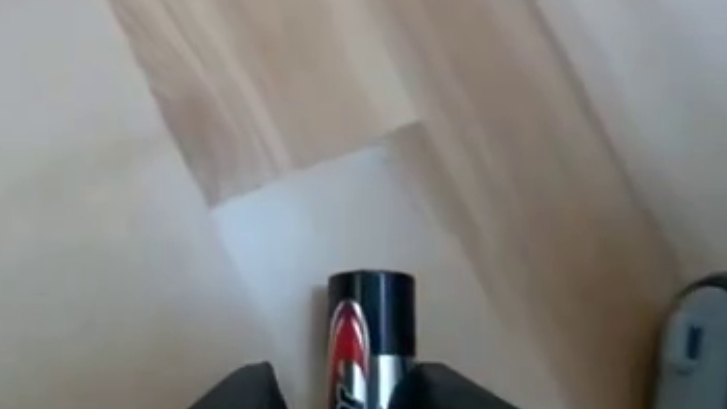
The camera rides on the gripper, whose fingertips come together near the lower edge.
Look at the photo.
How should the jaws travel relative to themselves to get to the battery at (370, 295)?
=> right: 0.4 cm; up: 1.9 cm; back: 0.4 cm
